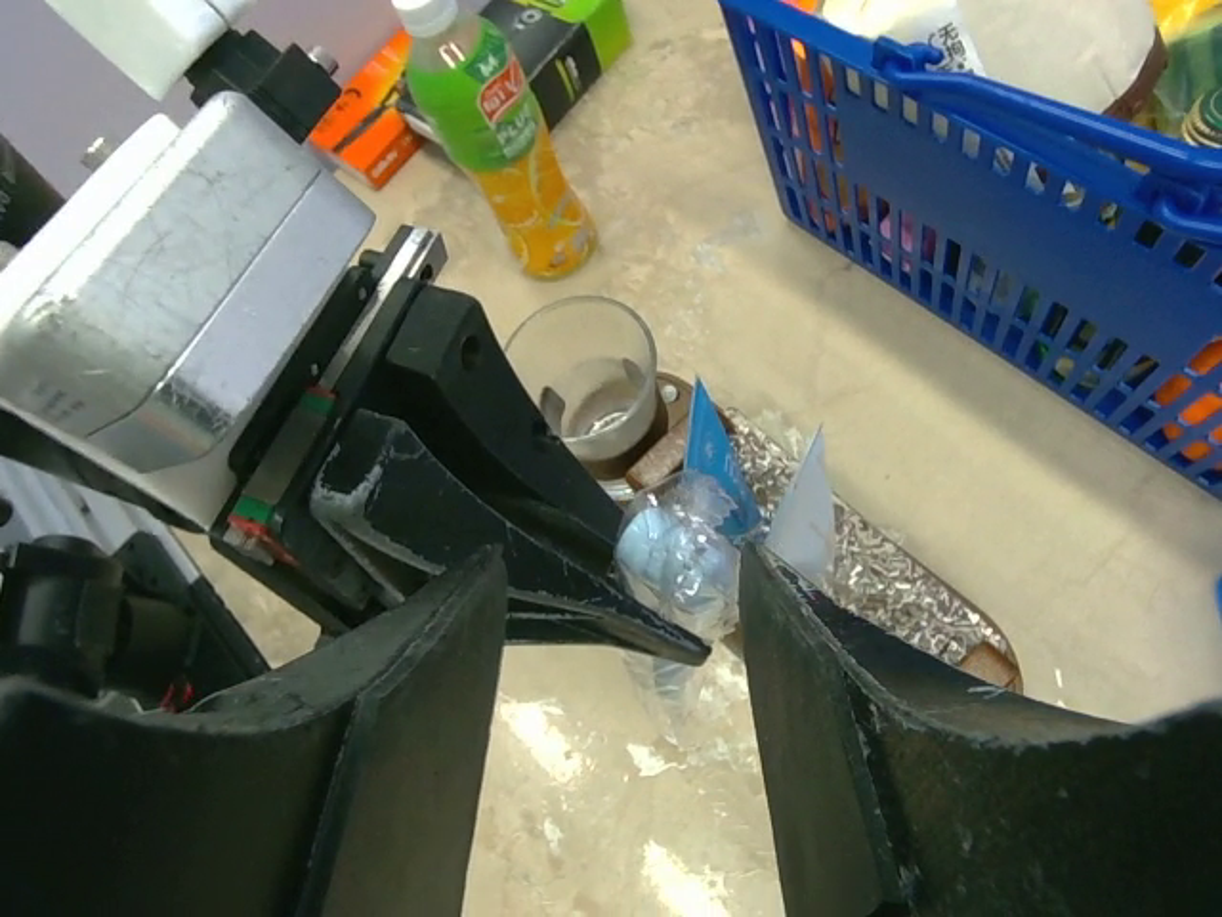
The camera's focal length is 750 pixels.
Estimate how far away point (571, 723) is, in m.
0.45
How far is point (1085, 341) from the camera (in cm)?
38.7
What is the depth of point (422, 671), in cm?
8.8
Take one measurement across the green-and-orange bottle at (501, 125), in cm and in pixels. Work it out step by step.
Real size ~ 5.9 cm
Edge pixels: (449, 154), (536, 107)
Apparent size = sqrt((536 - 449)**2 + (154 - 107)**2) = 99 px
